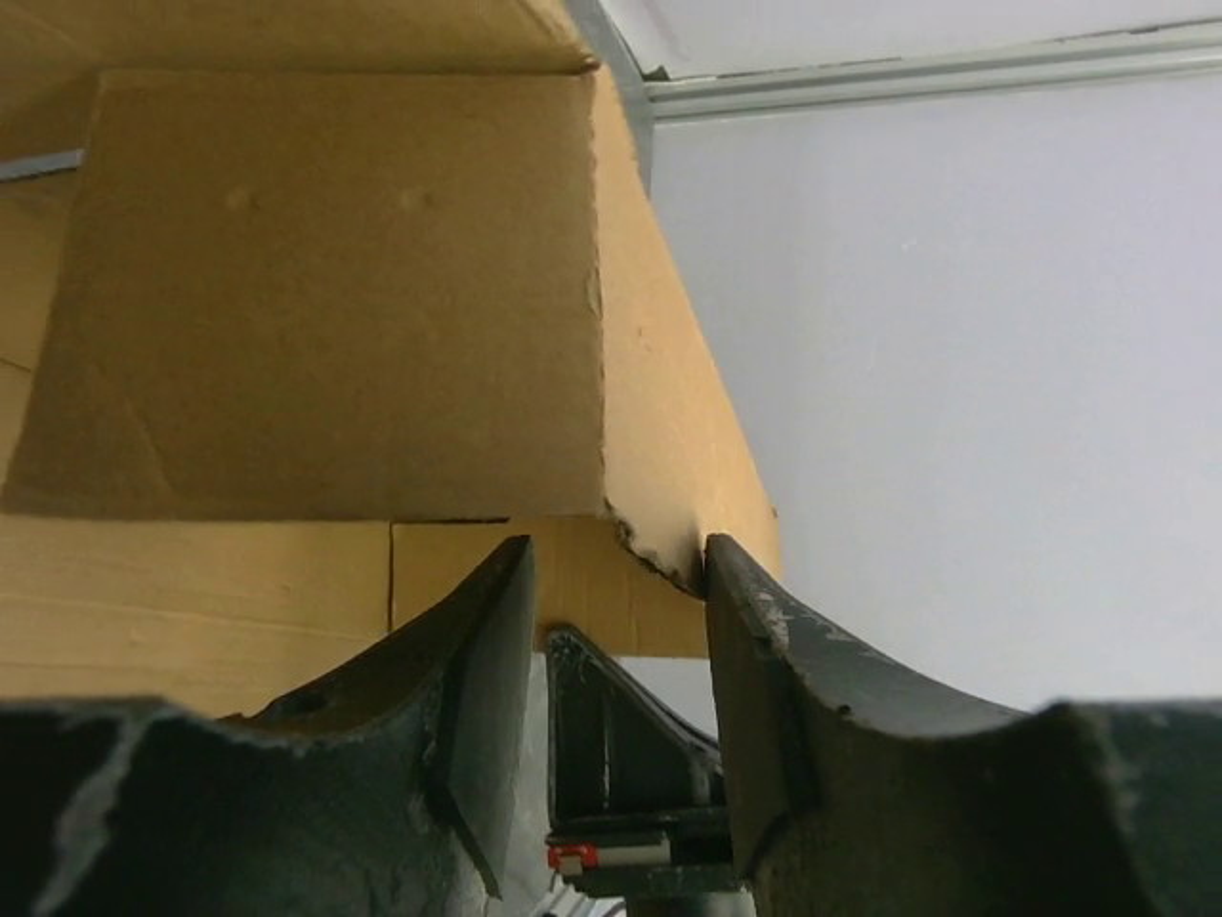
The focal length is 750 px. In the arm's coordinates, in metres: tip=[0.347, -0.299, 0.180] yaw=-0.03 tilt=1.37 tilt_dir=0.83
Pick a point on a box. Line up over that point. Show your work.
Box: at (358, 295)
Where the gripper would land: (19, 524)
Offset right in the picture ≈ -0.065 m (as if seen from straight overhead; perspective puts the point's pixel right of the landing spot)
Offset up in the picture ≈ 0.041 m
Picture right, in the arm's axes = (cos(yaw), sin(yaw)) = (cos(-0.03), sin(-0.03)) = (1.000, -0.030)
Picture up, in the arm's axes = (-sin(yaw), cos(yaw)) = (0.030, 1.000)
Move = offset right × picture right + offset up × picture up = -0.065 × (1.000, -0.030) + 0.041 × (0.030, 1.000) = (-0.064, 0.043) m
Goal = tip + move = (0.347, -0.299) + (-0.064, 0.043) = (0.283, -0.256) m
Length of the move = √((-0.064)² + 0.043²) = 0.077 m
Already lined up (within 0.02 m)? 0.077 ≥ 0.02, so no
